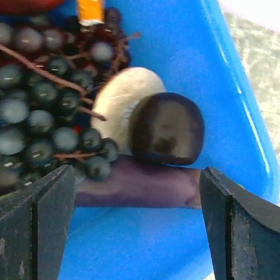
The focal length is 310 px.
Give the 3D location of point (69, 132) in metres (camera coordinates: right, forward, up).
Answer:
(-0.048, 0.211, 0.006)

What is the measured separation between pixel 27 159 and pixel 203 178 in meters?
0.117

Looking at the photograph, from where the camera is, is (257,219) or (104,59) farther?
(104,59)

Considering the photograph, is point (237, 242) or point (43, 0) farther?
point (43, 0)

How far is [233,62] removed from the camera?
0.225 metres

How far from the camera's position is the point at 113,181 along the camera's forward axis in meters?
0.238

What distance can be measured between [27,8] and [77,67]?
0.196 ft

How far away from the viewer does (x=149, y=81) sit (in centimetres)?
26.8

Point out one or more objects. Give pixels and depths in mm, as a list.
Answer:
- purple eggplant (140,186): 240 mm
- brown-capped mushroom (165,128): 229 mm

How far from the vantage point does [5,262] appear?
7.9 cm

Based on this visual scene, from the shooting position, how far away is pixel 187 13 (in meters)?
0.229

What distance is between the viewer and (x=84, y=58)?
0.265 metres

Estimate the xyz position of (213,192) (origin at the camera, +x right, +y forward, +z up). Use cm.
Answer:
(2.8, 11.5, -2.0)

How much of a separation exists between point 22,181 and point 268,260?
0.596 ft

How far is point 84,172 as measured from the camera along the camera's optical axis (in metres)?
0.219

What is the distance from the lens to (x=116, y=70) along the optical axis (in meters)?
0.265

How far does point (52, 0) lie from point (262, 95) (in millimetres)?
301

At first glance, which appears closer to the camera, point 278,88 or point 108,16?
point 108,16
